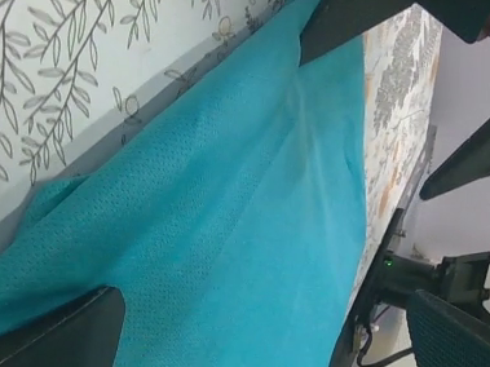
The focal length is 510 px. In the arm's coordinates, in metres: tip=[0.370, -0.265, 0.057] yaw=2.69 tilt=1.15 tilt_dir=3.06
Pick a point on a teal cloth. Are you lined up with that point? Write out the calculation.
Teal cloth: at (224, 220)
Where the gripper would land if lowered straight down: (160, 268)
Gap right in the image ≈ 0.038 m
Gap up in the image ≈ 0.000 m
Image right, in the arm's axes = (cos(yaw), sin(yaw)) = (cos(2.69), sin(2.69)) = (-0.900, 0.436)
Image up, in the arm's axes = (-sin(yaw), cos(yaw)) = (-0.436, -0.900)
Move = gap right × image right + gap up × image up = 0.038 × (-0.900, 0.436) + 0.000 × (-0.436, -0.900) = (-0.034, 0.017) m
Goal = tip + move = (0.370, -0.265) + (-0.034, 0.017) = (0.336, -0.248) m
Length of the move = √((-0.034)² + 0.017²) = 0.038 m
Lined up (within 0.02 m)? 0.038 ≥ 0.02, so no
